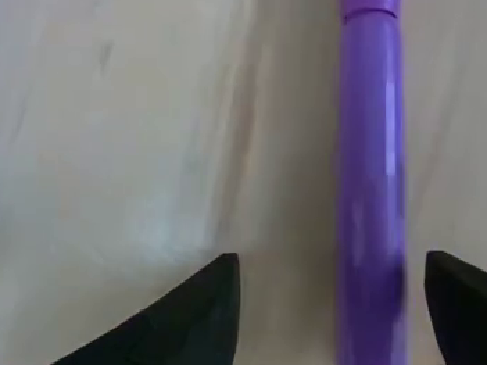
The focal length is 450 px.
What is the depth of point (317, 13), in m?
0.128
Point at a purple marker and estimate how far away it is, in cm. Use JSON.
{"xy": [372, 332], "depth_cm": 10.8}
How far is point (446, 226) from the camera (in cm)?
12.5
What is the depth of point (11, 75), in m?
0.122
